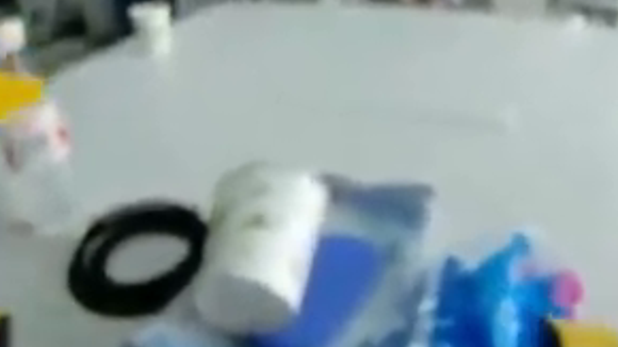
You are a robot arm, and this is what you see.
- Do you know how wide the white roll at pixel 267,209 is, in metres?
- 0.055 m
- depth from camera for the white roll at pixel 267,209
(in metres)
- 0.238 m
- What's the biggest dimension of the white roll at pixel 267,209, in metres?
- 0.095 m
